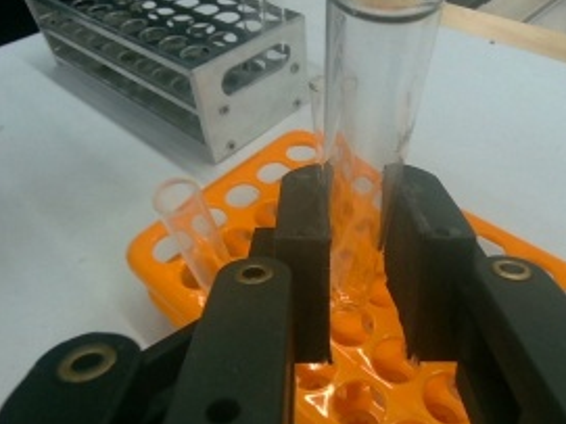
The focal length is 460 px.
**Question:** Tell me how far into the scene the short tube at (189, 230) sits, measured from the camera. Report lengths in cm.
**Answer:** ~15 cm

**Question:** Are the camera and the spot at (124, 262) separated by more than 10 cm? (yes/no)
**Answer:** yes

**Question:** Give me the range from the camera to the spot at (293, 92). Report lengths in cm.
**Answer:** ~35 cm

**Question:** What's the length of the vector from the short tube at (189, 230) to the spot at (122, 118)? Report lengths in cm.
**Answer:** ~27 cm

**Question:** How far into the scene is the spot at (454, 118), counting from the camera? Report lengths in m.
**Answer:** ~0.34 m

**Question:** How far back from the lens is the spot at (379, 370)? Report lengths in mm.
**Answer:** ~165 mm

